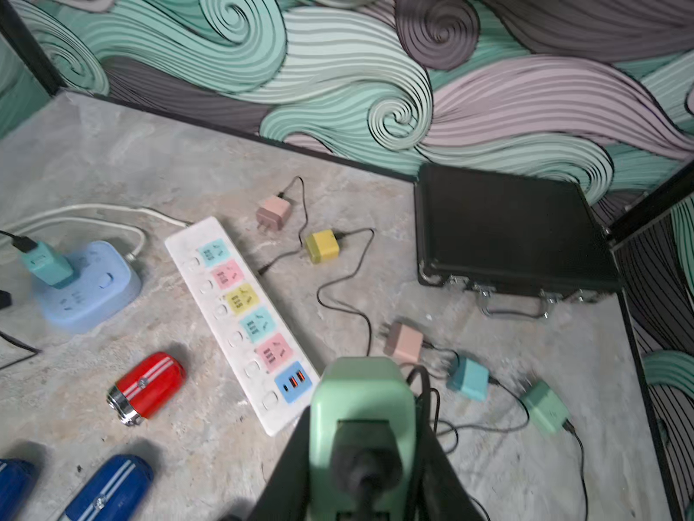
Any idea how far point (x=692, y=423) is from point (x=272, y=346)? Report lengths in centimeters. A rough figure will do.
63
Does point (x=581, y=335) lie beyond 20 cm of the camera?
yes
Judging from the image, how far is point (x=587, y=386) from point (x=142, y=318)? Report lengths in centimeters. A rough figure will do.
63
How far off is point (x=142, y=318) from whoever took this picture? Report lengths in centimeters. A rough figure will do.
40
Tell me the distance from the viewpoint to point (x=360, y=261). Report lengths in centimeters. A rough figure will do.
48
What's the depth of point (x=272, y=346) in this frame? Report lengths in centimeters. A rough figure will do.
37
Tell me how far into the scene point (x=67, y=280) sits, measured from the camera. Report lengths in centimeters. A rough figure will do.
38
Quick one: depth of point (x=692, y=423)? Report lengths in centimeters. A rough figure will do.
42
